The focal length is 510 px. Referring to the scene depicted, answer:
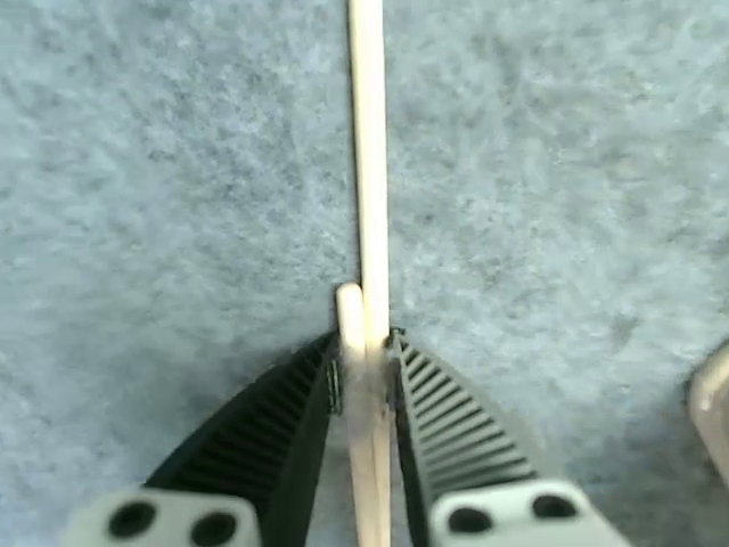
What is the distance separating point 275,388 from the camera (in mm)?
106

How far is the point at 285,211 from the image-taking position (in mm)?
104

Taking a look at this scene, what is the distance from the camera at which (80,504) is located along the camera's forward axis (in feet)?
0.53

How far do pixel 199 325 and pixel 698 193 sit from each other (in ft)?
0.35

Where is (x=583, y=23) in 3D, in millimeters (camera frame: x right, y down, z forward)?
(35, -40, 82)

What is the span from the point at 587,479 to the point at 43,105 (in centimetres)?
14.7

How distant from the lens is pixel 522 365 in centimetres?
11.4

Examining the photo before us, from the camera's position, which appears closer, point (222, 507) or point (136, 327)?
point (222, 507)

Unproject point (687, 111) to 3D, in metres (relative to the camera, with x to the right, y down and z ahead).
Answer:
(0.054, -0.027, 0.087)

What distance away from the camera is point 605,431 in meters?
0.12

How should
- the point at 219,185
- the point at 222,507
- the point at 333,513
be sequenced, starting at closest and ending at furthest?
the point at 222,507 < the point at 219,185 < the point at 333,513

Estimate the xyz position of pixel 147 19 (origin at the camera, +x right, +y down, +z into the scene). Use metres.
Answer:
(-0.038, -0.044, 0.090)

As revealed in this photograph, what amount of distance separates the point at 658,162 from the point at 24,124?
4.73 inches

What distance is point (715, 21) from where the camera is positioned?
0.08m

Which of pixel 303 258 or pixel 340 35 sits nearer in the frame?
pixel 340 35

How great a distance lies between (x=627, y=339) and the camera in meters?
0.11

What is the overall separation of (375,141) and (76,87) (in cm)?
5.7

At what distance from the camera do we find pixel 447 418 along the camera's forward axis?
0.10 meters

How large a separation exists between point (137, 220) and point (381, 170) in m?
0.05

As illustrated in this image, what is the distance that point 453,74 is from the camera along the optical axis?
0.09 m

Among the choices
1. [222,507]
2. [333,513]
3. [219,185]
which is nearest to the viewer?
[222,507]

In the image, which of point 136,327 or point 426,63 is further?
point 136,327
